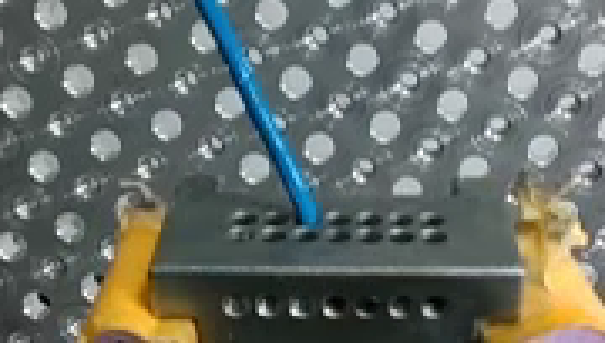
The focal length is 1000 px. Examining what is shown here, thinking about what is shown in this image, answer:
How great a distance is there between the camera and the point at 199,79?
0.289 m

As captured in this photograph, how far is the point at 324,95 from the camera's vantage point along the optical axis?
0.286 metres

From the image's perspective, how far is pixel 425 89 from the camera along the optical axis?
0.281m

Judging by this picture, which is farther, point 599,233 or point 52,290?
point 52,290

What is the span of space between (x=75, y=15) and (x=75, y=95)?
0.023 metres

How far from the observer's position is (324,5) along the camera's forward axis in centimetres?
27.9

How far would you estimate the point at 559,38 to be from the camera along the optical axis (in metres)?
0.273

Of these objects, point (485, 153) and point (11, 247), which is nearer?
point (485, 153)

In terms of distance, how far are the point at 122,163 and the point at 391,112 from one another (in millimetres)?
81

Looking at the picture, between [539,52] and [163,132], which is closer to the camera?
[539,52]

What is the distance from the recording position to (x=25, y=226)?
30.8 centimetres

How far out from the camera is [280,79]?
0.286m

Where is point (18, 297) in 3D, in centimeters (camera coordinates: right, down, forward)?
(-8.8, 3.9, 31.5)

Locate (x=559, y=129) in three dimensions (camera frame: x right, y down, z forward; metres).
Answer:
(0.072, -0.012, 0.279)

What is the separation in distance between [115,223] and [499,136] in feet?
0.383

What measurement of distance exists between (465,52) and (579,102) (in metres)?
0.035

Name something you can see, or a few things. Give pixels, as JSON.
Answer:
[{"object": "connector", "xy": [331, 260]}]

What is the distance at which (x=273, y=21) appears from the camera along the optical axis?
0.281 meters
